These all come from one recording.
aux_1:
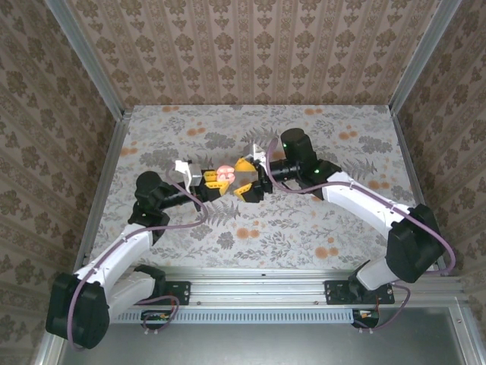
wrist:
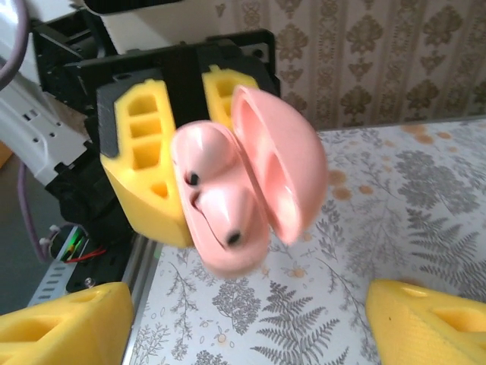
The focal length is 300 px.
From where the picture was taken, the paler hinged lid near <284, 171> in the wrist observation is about 6.8 cm away.
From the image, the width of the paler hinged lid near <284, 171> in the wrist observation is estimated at 2.0 cm.
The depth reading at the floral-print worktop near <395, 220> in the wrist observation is 42.2 cm.
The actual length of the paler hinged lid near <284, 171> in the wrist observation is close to 3.7 cm.
